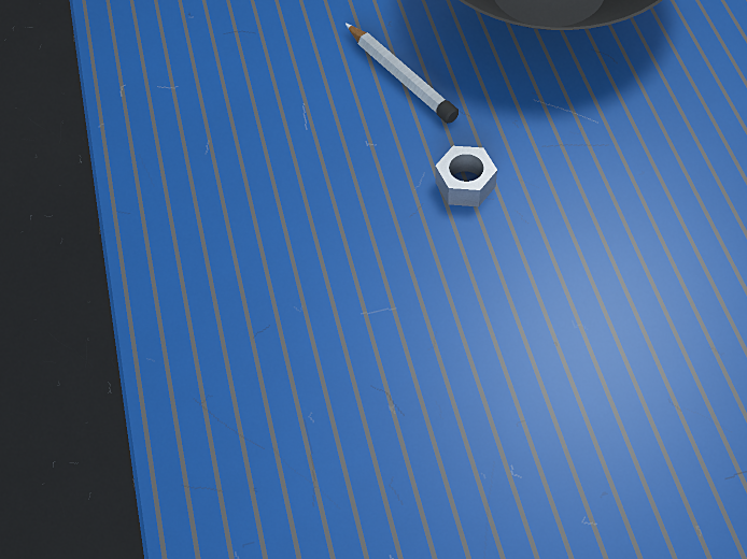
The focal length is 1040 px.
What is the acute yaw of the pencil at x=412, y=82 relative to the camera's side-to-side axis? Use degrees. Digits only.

51

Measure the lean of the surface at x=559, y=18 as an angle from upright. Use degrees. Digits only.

90

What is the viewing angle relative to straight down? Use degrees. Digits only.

32

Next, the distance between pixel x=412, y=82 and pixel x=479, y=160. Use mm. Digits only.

63

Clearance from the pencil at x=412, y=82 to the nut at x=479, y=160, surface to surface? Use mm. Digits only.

24

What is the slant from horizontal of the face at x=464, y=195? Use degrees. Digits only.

89

